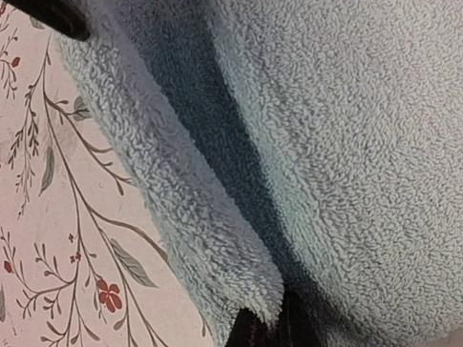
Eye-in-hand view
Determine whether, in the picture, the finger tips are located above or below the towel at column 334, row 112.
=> Below.
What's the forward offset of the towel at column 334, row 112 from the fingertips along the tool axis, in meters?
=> 0.027 m.
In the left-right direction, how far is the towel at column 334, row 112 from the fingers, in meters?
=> Right by 0.018 m.
